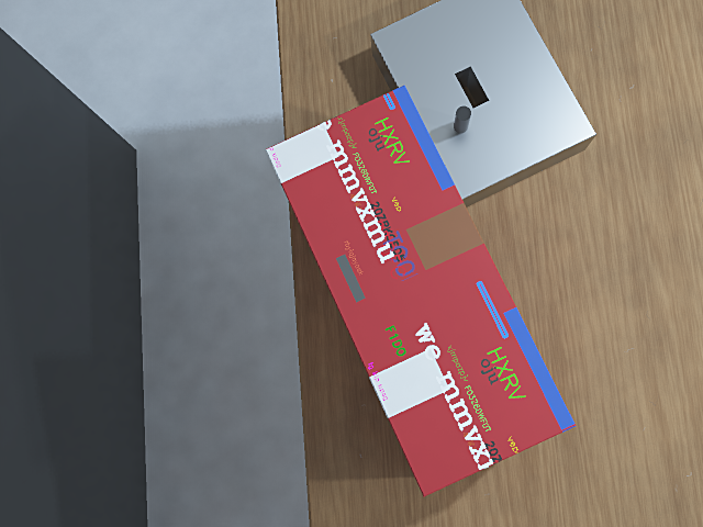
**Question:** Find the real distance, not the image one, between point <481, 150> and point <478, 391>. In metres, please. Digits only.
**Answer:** 0.201

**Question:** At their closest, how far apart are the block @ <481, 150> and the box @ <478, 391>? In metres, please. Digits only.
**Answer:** 0.008

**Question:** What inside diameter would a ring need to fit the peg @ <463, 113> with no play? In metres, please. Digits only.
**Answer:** 0.012

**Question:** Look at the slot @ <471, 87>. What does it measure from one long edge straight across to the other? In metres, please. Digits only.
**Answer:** 0.014

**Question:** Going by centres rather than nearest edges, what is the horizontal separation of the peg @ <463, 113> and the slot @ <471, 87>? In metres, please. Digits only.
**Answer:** 0.033

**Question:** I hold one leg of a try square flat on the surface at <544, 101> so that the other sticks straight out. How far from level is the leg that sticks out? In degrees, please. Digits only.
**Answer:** 90

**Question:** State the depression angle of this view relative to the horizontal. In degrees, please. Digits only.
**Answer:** 80

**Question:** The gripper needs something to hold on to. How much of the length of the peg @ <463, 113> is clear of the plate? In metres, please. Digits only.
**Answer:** 0.028

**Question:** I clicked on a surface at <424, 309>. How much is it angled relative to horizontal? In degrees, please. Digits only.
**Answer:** 0

